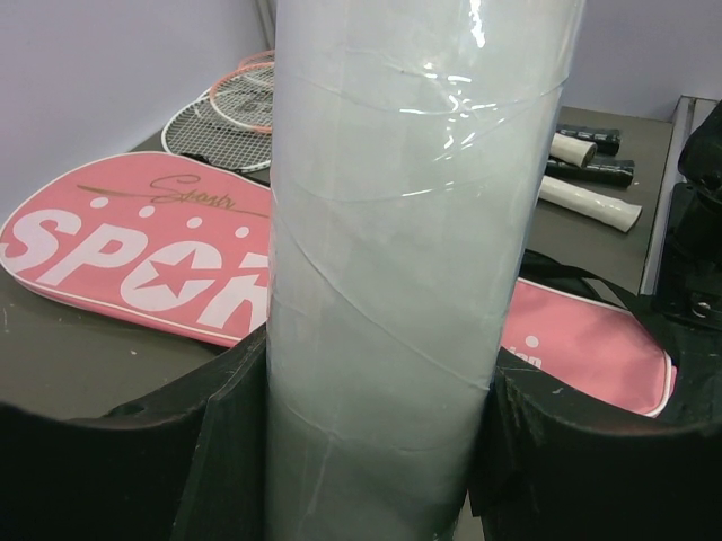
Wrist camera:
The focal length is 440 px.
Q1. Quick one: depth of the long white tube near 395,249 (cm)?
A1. The camera is 7.7 cm from the long white tube near 395,249.

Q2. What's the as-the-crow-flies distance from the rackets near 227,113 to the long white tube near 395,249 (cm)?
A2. The distance is about 68.3 cm.

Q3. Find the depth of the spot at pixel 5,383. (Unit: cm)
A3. Roughly 40.9 cm.

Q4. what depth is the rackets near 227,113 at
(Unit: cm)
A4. The rackets near 227,113 sits about 67.7 cm away.

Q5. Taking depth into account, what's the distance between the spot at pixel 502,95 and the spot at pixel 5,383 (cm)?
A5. It comes to 51.2 cm.

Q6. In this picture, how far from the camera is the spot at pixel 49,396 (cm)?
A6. 39.5 cm.

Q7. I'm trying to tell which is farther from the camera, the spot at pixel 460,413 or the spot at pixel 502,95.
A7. Probably the spot at pixel 460,413.

